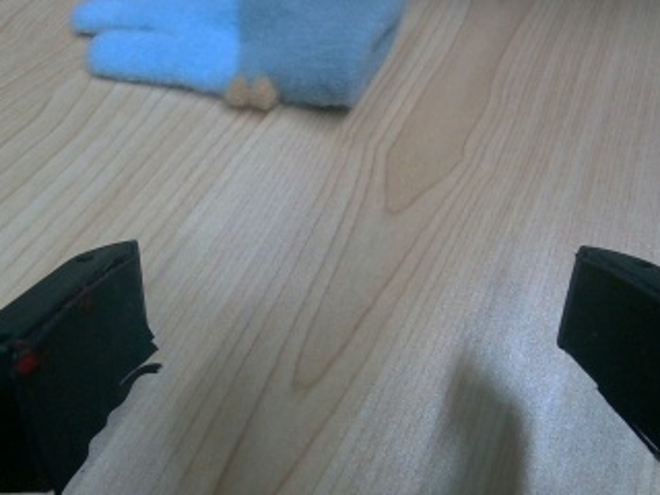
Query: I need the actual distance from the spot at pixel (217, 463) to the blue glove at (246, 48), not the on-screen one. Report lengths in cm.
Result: 13.2 centimeters
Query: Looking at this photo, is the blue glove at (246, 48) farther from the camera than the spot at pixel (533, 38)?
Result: No
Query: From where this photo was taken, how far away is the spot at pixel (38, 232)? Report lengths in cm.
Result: 12.9 centimeters
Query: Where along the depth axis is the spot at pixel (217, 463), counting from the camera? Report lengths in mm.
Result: 99 millimeters
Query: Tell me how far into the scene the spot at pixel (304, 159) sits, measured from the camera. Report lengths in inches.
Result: 5.8 inches
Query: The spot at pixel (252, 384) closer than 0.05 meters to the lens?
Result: No
